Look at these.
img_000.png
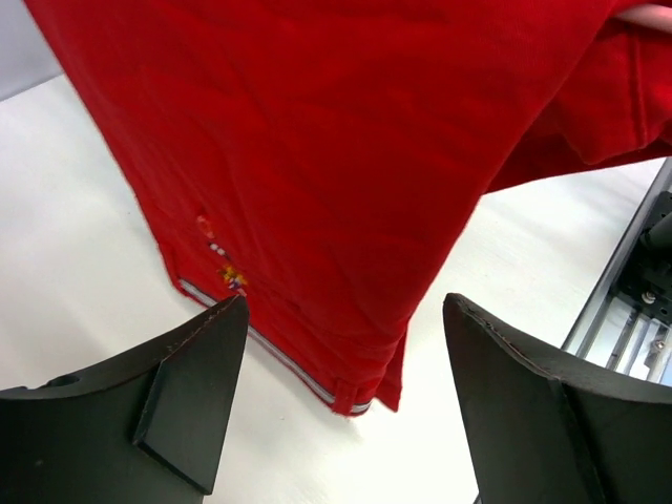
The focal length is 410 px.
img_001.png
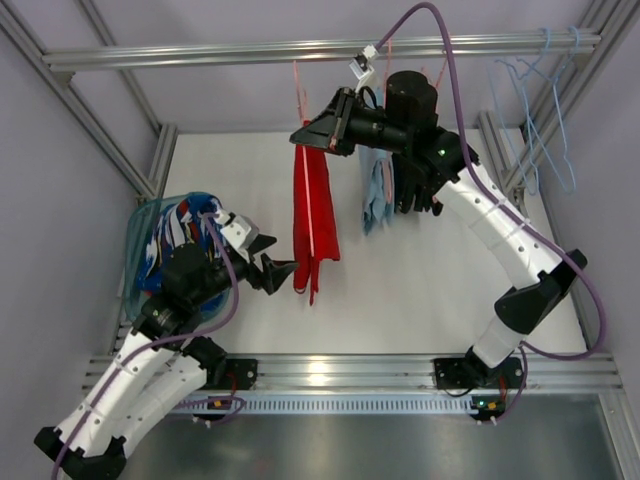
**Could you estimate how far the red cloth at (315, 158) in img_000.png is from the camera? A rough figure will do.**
Approx. 14 cm

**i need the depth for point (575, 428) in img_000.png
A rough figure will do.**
Approx. 6 cm

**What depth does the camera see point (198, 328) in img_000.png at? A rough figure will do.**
Approx. 11 cm

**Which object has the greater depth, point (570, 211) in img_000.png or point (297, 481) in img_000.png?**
Point (570, 211) in img_000.png

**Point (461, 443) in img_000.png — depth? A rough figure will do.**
Approx. 36 cm

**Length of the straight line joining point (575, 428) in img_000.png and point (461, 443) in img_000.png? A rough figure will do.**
Approx. 34 cm

